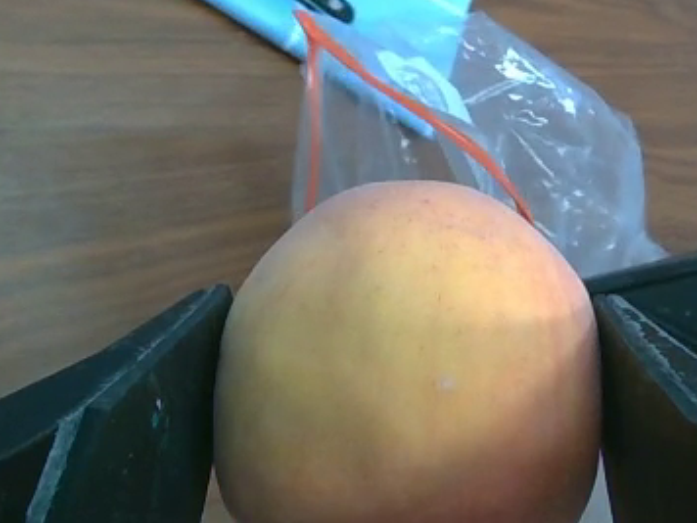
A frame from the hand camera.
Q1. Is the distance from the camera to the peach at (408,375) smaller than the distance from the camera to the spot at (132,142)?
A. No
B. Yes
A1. B

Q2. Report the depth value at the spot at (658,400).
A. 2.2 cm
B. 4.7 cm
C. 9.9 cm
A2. C

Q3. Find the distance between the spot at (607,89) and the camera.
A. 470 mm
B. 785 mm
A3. A

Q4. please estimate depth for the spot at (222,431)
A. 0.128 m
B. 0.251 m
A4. A

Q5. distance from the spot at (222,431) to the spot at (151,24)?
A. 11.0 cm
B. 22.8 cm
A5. B

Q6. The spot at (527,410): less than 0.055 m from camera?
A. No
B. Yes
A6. A

